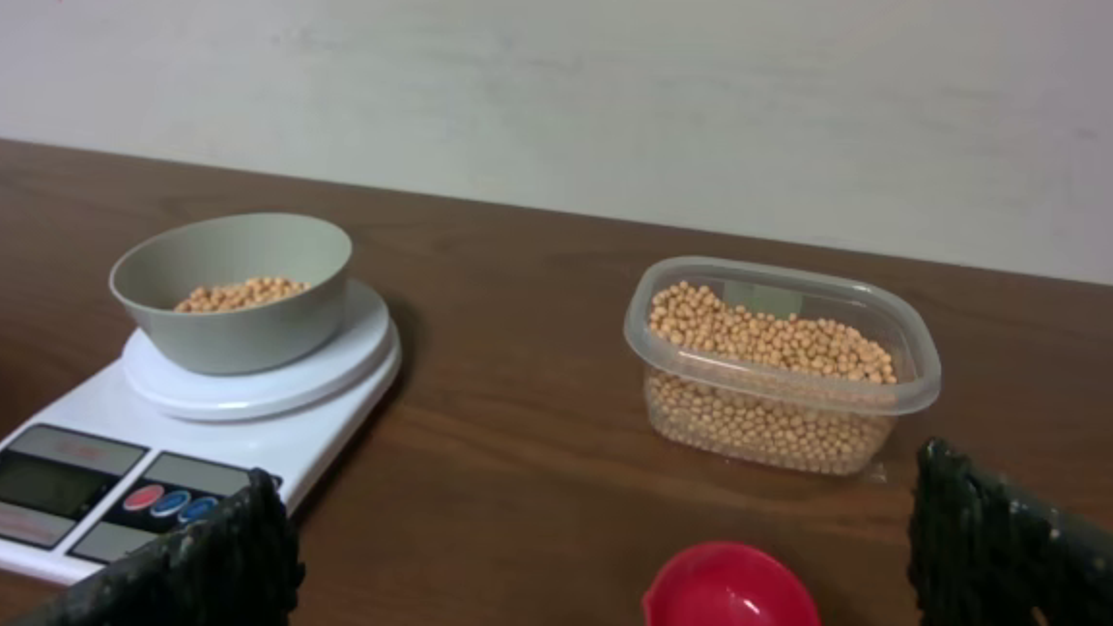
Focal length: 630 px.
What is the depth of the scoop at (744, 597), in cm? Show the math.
True span ≈ 6.3 cm
Opposite edges: (644, 597), (810, 597)
Span in pixels = 810 - 644 = 166 px
Distance = focal length × true span / span in pixels = 630 × 6.3 / 166 = 23.9 cm
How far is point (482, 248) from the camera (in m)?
0.559
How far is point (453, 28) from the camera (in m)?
0.573
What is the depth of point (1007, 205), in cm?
55.0
